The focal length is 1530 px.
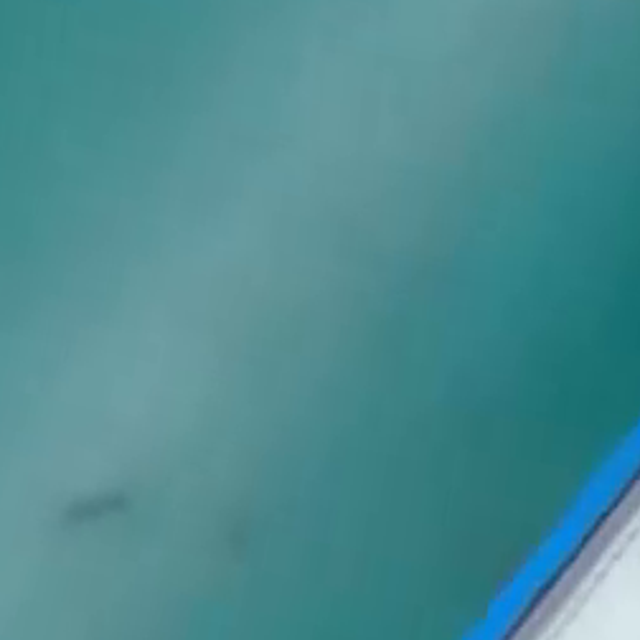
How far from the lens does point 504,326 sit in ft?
1.851

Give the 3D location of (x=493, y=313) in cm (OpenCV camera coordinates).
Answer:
(6.4, -0.3, 56.3)

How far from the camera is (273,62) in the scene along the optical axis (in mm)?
546

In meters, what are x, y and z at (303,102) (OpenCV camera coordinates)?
(-0.006, -0.079, 0.551)

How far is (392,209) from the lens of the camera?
561 millimetres

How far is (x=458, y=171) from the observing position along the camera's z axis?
545mm

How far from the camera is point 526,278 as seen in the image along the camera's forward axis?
21.79 inches

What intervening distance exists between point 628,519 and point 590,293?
1.098 feet

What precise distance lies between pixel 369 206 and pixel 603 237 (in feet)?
0.283

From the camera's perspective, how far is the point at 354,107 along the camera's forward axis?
545mm

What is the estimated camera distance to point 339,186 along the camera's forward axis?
1.850 feet

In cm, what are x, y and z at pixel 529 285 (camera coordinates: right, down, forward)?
(7.6, -1.3, 55.4)

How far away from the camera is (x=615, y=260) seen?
21.22 inches

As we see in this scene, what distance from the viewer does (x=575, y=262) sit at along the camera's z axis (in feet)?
1.785
